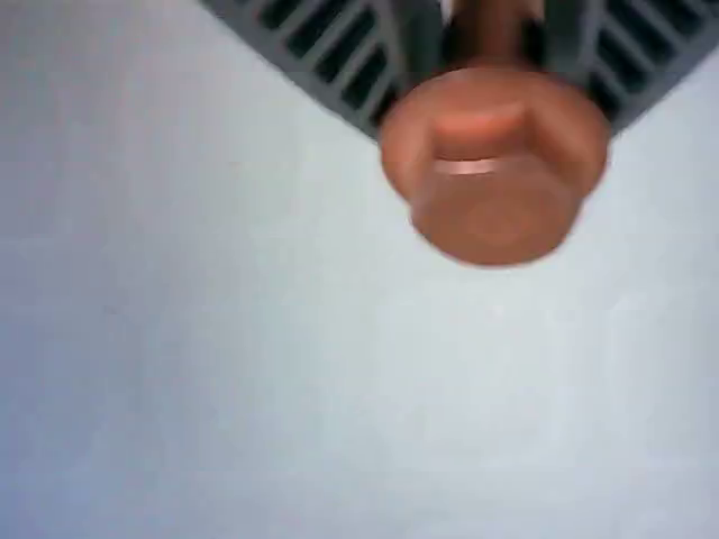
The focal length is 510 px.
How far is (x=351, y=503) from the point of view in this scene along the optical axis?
0.297 meters

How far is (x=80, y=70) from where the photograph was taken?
35.7 centimetres

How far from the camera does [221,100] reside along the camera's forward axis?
0.347 m

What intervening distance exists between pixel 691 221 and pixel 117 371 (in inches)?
14.65

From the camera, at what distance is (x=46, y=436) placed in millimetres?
310

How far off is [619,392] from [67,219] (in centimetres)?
36.5

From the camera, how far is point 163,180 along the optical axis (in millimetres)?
340

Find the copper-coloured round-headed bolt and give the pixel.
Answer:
(495,168)

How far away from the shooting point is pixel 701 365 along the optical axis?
304 millimetres

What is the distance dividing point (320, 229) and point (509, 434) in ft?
0.559

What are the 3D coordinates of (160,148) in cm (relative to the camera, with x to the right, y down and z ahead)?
(-13.5, -8.2, 34.4)

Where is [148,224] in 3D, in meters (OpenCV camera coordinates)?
(-0.138, -0.030, 0.335)

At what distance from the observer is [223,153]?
0.342 meters

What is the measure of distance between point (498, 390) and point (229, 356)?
0.166m

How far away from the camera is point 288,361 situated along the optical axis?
31.4 centimetres
